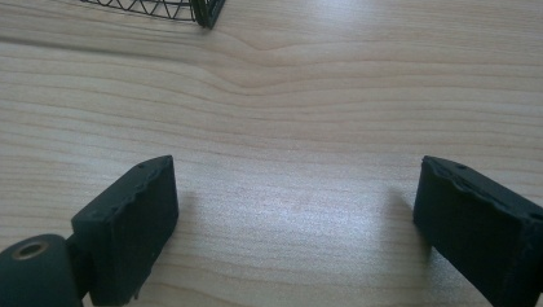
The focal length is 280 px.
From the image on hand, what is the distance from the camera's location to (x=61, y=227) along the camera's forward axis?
10.2cm

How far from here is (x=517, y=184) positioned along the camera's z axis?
4.25 inches

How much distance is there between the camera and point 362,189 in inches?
4.24

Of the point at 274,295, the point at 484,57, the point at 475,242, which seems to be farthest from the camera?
the point at 484,57

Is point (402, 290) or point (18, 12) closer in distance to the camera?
point (402, 290)

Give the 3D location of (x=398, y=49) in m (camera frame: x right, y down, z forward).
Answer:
(0.064, -0.052, 0.142)

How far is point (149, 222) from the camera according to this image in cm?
7.3

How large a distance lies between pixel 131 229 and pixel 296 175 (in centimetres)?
6.3

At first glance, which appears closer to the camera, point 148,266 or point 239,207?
point 148,266

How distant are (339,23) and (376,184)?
9.2 centimetres

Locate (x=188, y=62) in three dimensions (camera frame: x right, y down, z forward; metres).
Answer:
(-0.041, -0.045, 0.139)

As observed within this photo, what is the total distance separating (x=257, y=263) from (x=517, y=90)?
14.0 cm

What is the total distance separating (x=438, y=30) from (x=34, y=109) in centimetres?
20.3

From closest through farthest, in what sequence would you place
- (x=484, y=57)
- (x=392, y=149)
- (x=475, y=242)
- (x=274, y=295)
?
(x=475, y=242)
(x=274, y=295)
(x=392, y=149)
(x=484, y=57)

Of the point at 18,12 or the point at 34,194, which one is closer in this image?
the point at 34,194

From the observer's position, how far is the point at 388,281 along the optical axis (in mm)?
93

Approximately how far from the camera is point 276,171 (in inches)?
4.39

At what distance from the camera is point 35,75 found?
0.14 metres

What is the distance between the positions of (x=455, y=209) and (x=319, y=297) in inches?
1.95

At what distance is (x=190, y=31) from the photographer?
0.487 ft

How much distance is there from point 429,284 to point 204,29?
0.497 ft

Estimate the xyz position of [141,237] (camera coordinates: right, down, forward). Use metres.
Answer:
(-0.032, 0.021, 0.069)

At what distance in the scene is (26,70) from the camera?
0.14m
